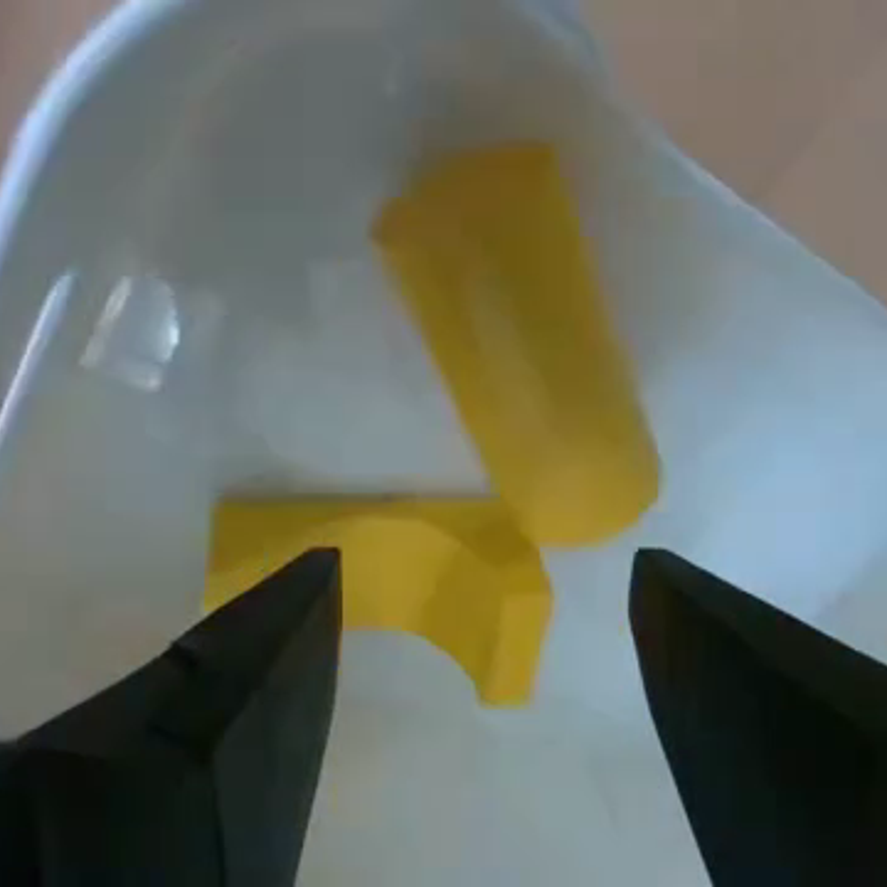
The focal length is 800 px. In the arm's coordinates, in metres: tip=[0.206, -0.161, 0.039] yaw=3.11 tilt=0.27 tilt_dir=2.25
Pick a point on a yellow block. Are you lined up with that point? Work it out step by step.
Yellow block: at (439, 562)
Where the gripper would land: (430, 404)
Offset right in the image ≈ 0.000 m
Offset up in the image ≈ -0.028 m
Image right, in the arm's axes = (cos(yaw), sin(yaw)) = (cos(3.11), sin(3.11)) = (-1.000, 0.032)
Image up, in the arm's axes = (-sin(yaw), cos(yaw)) = (-0.032, -1.000)
Move = offset right × image right + offset up × image up = 0.000 × (-1.000, 0.032) + (-0.028) × (-0.032, -1.000) = (0.001, 0.028) m
New position = tip + move = (0.206, -0.161) + (0.001, 0.028) = (0.207, -0.133) m
Length of the move = √(0.001² + 0.028²) = 0.028 m
Lined up (within 0.02 m)? 0.028 ≥ 0.02, so no
